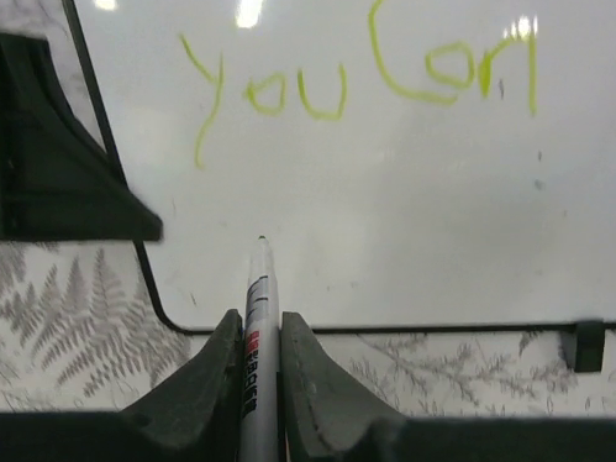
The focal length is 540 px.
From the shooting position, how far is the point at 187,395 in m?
0.085

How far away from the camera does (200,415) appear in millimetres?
77

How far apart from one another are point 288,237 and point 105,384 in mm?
158

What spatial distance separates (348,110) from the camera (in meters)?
0.250

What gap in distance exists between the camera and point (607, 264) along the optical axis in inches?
10.46

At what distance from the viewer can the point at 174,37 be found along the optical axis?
0.244 meters

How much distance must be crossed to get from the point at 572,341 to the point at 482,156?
11.3 cm

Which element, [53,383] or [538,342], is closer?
[538,342]

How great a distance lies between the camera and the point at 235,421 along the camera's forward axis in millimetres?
97

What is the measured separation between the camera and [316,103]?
251 mm

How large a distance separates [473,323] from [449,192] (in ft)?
0.250

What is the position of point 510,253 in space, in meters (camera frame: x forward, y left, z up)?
(0.270, -0.099, -0.012)

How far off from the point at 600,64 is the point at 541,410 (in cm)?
17.7

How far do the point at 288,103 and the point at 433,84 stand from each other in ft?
0.214

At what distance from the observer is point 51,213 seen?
0.888 feet

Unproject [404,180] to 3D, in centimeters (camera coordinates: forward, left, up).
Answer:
(26.1, -4.5, 2.4)

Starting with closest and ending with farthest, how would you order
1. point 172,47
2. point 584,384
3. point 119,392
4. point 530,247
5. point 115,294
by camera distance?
point 172,47, point 530,247, point 584,384, point 119,392, point 115,294

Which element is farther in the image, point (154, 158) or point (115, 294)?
point (115, 294)

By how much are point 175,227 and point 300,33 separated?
0.397 feet

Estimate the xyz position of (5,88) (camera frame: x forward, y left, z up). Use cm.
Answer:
(24.5, 14.4, 6.8)

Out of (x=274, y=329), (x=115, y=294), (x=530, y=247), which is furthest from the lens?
(x=115, y=294)

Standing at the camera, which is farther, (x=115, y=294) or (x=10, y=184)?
(x=115, y=294)

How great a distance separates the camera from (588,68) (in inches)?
9.05
